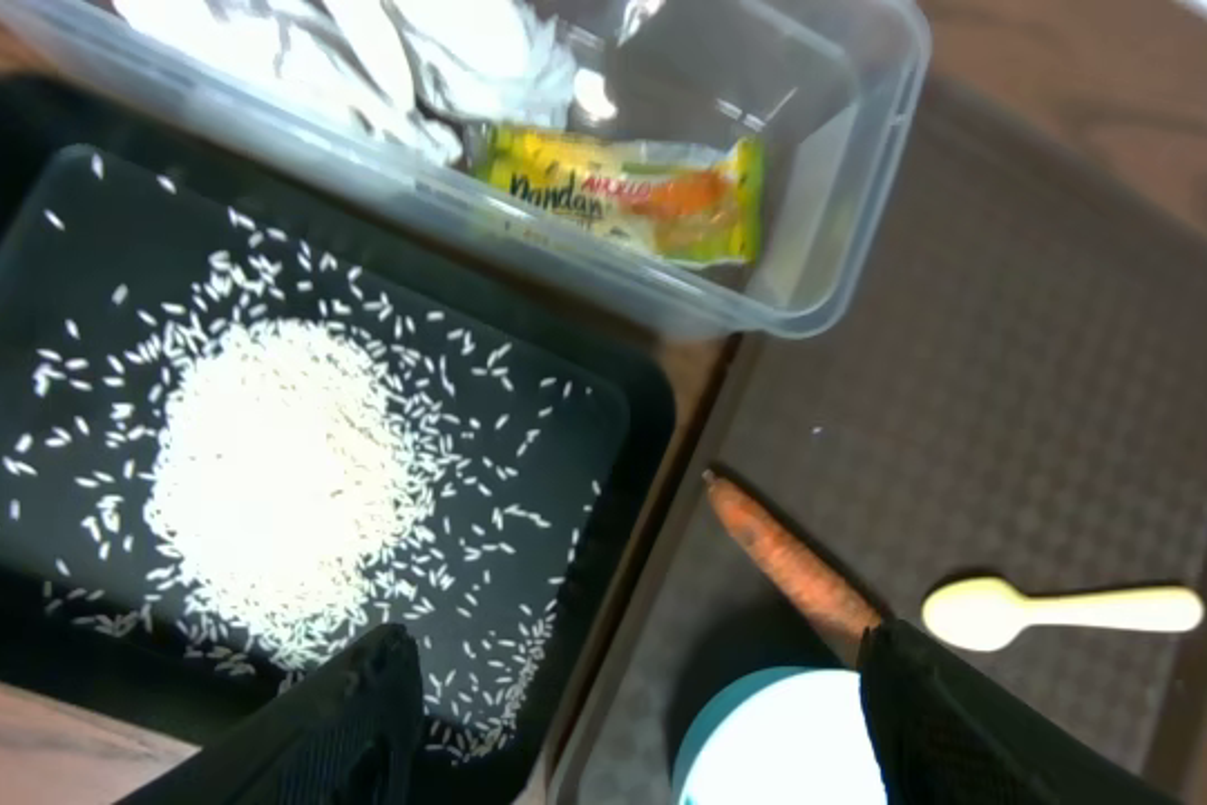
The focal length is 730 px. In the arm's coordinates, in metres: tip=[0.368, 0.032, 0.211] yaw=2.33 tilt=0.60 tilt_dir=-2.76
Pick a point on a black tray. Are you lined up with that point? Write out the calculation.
Black tray: at (21, 269)
Going straight down, the gripper lands at: (506, 530)
Error right in the picture ~ -0.185 m
Error up in the picture ~ 0.098 m
Picture right, in the arm's axes = (cos(yaw), sin(yaw)) = (cos(2.33), sin(2.33)) = (-0.688, 0.725)
Picture up, in the arm's axes = (-sin(yaw), cos(yaw)) = (-0.725, -0.688)
Move = error right * picture right + error up * picture up = -0.185 * (-0.688, 0.725) + 0.098 * (-0.725, -0.688) = (0.056, -0.202) m
Target = tip + move = (0.368, 0.032) + (0.056, -0.202) = (0.424, -0.170) m
Length of the move = sqrt(0.056**2 + (-0.202)**2) = 0.210 m
Lined up (within 0.02 m)? 0.210 >= 0.02, so no
